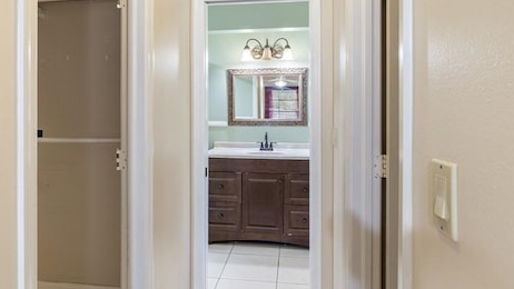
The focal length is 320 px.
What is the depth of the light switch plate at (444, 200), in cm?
56.0
